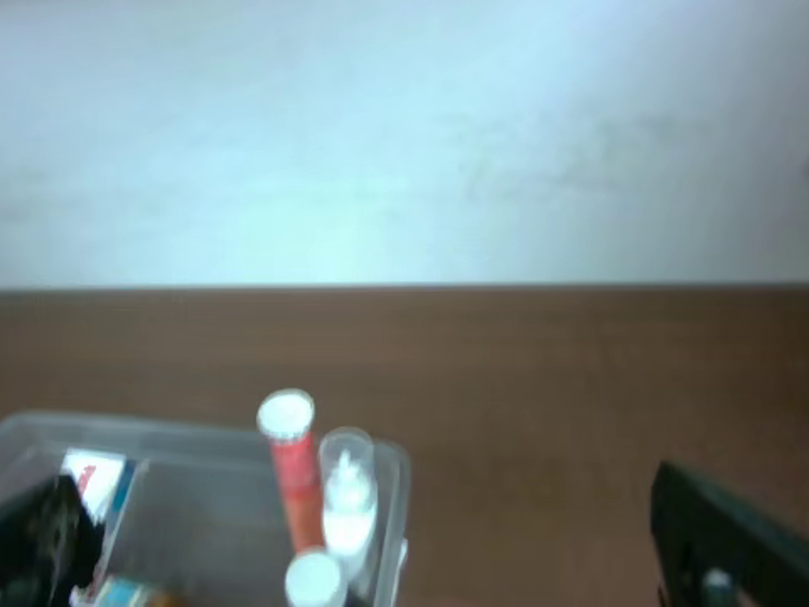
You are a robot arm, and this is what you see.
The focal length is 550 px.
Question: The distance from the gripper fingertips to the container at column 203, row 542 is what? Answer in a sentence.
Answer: It measures 0.38m.

